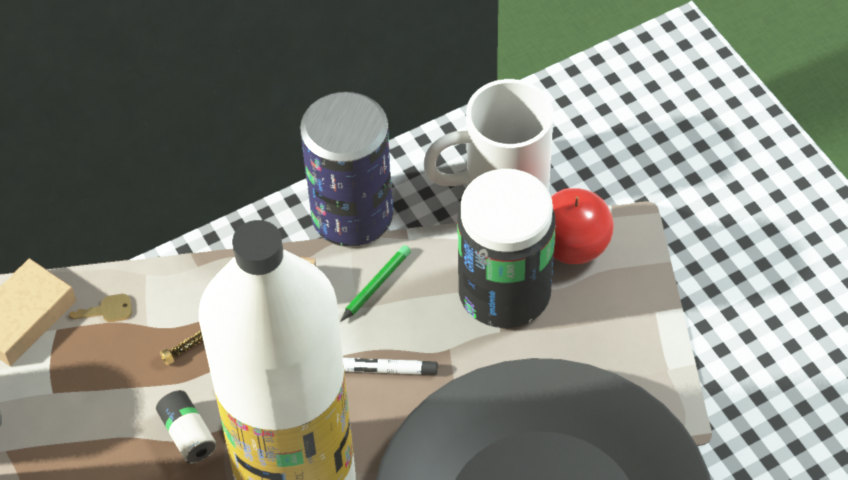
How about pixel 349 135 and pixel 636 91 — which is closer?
pixel 349 135

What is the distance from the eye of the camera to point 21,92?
1845 mm

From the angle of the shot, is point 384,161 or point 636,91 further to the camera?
point 636,91

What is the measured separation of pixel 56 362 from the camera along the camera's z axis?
1.481 meters

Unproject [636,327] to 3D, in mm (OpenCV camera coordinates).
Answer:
(164, 68, 1488)

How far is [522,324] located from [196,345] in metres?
0.252

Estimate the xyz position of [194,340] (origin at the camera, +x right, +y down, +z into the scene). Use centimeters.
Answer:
(-17.6, 7.7, 148.0)

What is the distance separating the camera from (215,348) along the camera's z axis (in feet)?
3.972

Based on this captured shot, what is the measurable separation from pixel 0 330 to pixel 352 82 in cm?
71.7

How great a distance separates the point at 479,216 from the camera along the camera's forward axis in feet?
4.606

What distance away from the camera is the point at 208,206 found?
2.136m

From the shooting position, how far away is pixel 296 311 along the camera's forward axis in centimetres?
119.3

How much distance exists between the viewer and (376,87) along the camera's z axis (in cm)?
213.2

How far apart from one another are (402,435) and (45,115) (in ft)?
2.128

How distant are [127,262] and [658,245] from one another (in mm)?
422

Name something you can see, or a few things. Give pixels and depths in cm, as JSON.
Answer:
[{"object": "bottle", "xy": [277, 362], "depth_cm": 120.1}, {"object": "mug", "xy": [503, 124], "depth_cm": 155.4}]

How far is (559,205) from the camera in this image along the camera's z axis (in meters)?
1.489

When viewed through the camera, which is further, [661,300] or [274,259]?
[661,300]
